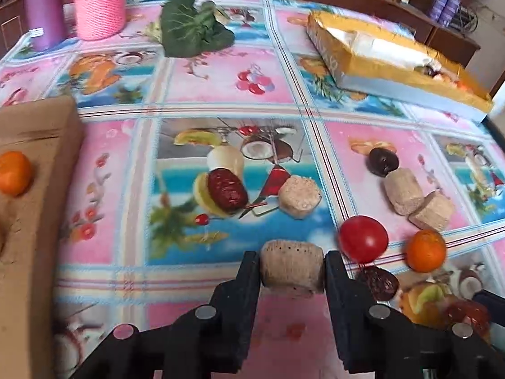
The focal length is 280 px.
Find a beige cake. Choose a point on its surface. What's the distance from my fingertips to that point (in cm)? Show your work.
Where the fingertips would meet: pixel (292, 258), depth ~ 13.1 cm
Beige cake: pixel (292, 271), depth ~ 11.2 cm
Ahead = object depth - fingertip depth = 11.2 - 13.1 = -1.9 cm
Right of the fingertips ~ 0.0 cm
Down from the fingertips ~ 0.1 cm
Distance = sqrt(ahead**2 + right**2 + down**2) = sqrt((-1.9)**2 + 0.0**2 + 0.1**2) = 1.9 cm
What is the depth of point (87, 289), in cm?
11.8
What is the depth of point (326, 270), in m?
0.107
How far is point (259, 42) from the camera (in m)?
0.340
